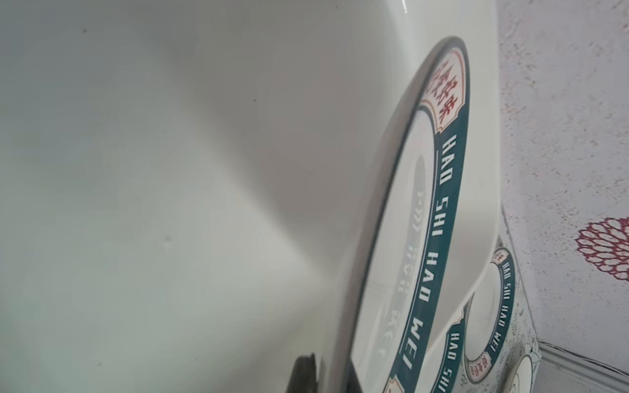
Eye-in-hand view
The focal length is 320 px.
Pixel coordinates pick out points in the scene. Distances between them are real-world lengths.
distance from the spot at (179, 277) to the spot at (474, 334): 433 mm
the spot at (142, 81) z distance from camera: 144 mm
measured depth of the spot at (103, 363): 149 mm
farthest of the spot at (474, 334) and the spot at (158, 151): The spot at (474, 334)
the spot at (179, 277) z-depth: 166 mm
